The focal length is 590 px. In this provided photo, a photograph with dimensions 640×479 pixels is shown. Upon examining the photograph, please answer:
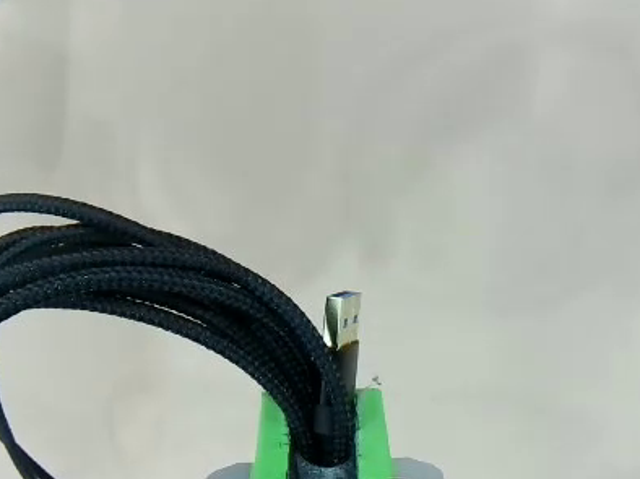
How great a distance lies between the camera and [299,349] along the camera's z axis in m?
0.13

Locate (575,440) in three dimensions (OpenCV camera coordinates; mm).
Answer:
(151, 117, 310)

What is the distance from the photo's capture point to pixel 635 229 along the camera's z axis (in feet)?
0.94

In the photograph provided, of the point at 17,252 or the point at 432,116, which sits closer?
the point at 17,252

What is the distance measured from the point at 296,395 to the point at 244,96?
0.575 feet

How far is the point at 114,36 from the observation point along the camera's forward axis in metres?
0.26

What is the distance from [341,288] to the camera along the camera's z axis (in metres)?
0.29

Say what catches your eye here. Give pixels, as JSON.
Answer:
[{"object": "cable", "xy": [46, 281]}]

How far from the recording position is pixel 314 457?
5.18 inches

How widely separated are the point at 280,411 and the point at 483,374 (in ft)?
0.64

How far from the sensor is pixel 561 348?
29.8cm

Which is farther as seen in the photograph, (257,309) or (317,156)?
(317,156)

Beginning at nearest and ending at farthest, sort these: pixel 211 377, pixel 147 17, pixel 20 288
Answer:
pixel 20 288 → pixel 147 17 → pixel 211 377

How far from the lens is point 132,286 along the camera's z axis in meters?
0.12

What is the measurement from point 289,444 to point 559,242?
211 millimetres

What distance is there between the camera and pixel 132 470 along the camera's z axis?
0.31 meters

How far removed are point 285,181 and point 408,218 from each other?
6.2cm

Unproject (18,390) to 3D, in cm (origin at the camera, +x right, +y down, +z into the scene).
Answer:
(-17.1, 8.3, 29.5)
